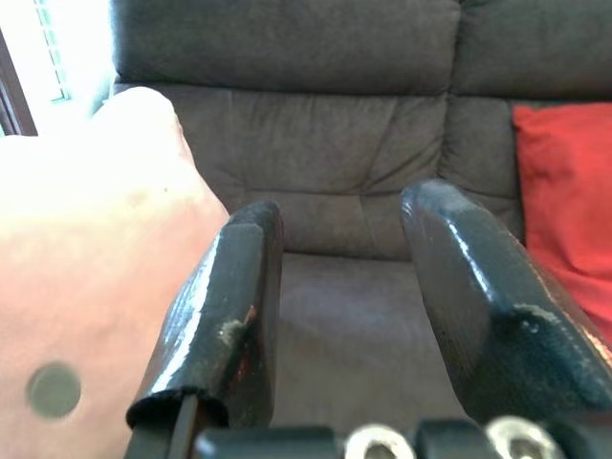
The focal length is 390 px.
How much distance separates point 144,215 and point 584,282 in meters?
0.583

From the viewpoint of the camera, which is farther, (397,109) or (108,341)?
(397,109)

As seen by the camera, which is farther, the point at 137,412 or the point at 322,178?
the point at 322,178

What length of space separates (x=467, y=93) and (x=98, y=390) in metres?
0.737

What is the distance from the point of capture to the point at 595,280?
538mm

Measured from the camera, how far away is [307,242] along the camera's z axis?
2.470ft

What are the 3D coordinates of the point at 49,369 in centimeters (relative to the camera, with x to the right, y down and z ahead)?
(-19.1, 11.0, 28.1)

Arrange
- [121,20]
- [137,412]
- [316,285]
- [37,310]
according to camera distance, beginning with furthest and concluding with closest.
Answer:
[121,20] > [316,285] > [37,310] > [137,412]

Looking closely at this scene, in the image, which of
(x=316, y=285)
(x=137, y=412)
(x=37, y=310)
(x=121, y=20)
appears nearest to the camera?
(x=137, y=412)

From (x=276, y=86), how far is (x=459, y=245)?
73.5 centimetres

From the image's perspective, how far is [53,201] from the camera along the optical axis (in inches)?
12.43

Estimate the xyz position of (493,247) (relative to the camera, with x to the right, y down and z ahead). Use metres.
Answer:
(0.031, 0.004, 0.065)

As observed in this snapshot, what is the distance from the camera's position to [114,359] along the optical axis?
1.043ft

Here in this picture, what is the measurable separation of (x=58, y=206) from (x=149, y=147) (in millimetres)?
145

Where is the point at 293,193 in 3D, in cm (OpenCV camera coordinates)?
(-3.0, -5.3, 74.7)

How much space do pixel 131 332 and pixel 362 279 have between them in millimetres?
429

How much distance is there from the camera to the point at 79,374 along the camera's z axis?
0.971 ft

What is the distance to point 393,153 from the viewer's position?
738 millimetres

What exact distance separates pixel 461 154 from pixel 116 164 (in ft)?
1.961

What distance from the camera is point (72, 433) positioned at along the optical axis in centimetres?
29.1

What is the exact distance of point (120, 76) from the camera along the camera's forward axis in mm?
808

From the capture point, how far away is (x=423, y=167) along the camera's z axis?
742 mm

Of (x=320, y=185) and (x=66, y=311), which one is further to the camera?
(x=320, y=185)
